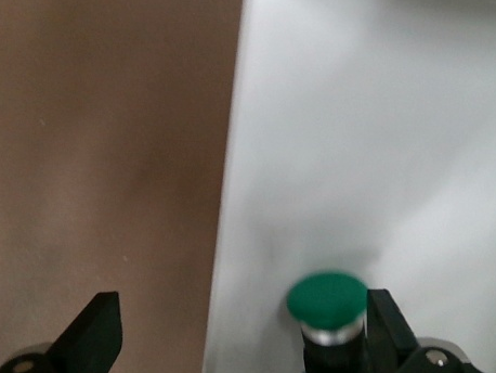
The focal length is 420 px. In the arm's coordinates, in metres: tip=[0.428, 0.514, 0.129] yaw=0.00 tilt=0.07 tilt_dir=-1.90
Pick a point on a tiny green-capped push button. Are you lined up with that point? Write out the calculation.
Tiny green-capped push button: pixel (327, 300)
Where the gripper would land: (252, 234)
Gap right in the image ≈ 0.039 m
Gap up in the image ≈ -0.029 m
Image right, in the arm's axes = (cos(yaw), sin(yaw)) = (cos(0.00), sin(0.00)) = (1.000, 0.000)
Image up, in the arm's axes = (-sin(yaw), cos(yaw)) = (0.000, 1.000)
Move = gap right · image right + gap up · image up = 0.039 · (1.000, 0.000) + (-0.029) · (0.000, 1.000) = (0.039, -0.029) m
Target = tip + move = (0.428, 0.514) + (0.039, -0.029) = (0.467, 0.485) m
Length of the move = √(0.039² + (-0.029)²) = 0.049 m
Lined up (within 0.02 m)? 0.049 ≥ 0.02, so no
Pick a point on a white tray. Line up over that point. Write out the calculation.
White tray: pixel (421, 145)
Where the gripper would land: (252, 234)
Gap right in the image ≈ 0.091 m
Gap up in the image ≈ 0.046 m
Image right, in the arm's axes = (cos(yaw), sin(yaw)) = (cos(0.00), sin(0.00)) = (1.000, 0.000)
Image up, in the arm's axes = (-sin(yaw), cos(yaw)) = (0.000, 1.000)
Move = gap right · image right + gap up · image up = 0.091 · (1.000, 0.000) + 0.046 · (0.000, 1.000) = (0.091, 0.046) m
Target = tip + move = (0.428, 0.514) + (0.091, 0.046) = (0.519, 0.560) m
Length of the move = √(0.091² + 0.046²) = 0.102 m
Lined up to begin with (within 0.02 m)? 0.102 ≥ 0.02, so no
